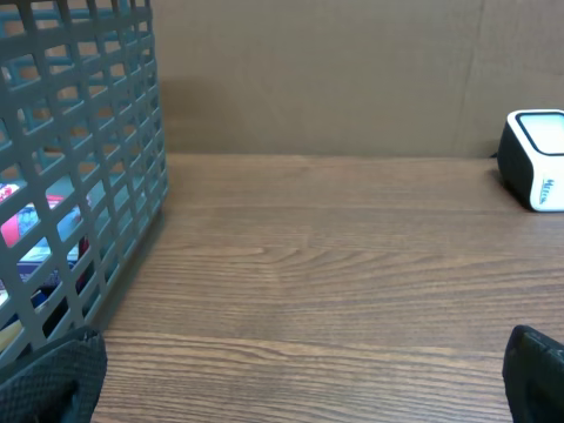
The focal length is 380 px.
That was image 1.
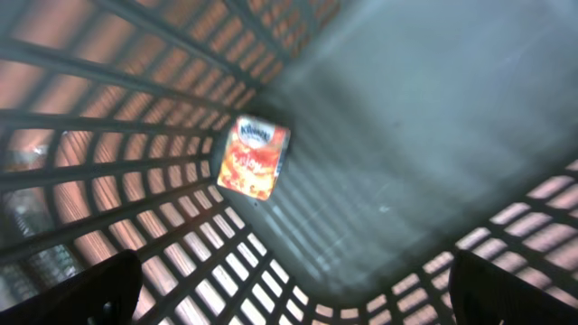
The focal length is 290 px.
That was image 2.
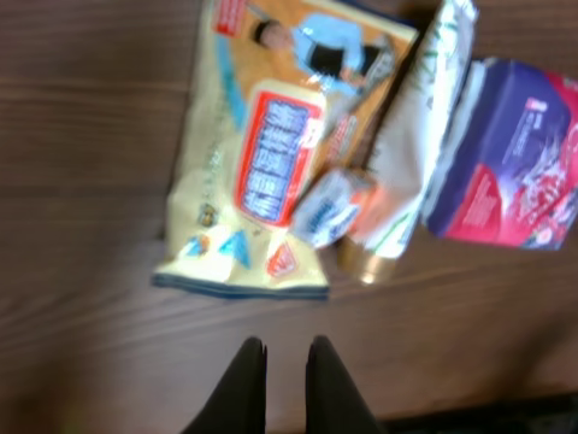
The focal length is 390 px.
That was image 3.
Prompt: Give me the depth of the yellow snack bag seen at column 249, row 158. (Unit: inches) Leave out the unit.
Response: 10.3

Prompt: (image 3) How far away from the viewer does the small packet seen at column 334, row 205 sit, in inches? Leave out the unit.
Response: 9.9

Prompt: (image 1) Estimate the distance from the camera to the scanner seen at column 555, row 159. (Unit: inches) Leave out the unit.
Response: 16.6

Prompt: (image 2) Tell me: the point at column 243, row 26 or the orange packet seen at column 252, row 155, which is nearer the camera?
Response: point at column 243, row 26

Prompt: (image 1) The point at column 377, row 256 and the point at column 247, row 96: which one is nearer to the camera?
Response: point at column 377, row 256

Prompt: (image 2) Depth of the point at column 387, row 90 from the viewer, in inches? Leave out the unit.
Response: 11.2

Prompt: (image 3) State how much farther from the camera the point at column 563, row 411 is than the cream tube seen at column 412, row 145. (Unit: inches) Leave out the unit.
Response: 8.5

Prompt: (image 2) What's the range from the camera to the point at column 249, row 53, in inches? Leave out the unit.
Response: 9.1

